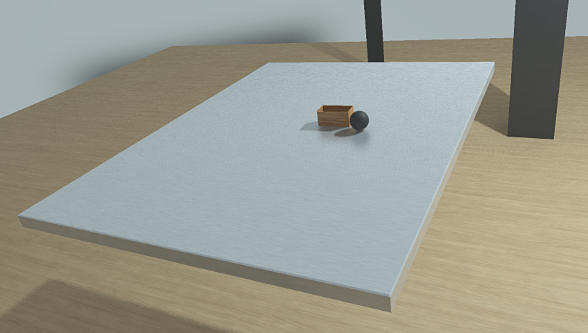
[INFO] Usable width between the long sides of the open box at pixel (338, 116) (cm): 3.9 cm
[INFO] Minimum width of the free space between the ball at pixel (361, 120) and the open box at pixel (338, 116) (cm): 0.9 cm
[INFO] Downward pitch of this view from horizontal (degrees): 26 degrees
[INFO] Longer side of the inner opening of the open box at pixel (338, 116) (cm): 7.3 cm
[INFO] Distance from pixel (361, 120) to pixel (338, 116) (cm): 6.7 cm
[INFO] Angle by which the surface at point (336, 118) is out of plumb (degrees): 0 degrees
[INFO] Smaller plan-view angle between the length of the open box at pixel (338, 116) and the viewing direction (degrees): 62 degrees
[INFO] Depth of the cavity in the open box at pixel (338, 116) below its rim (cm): 3.4 cm
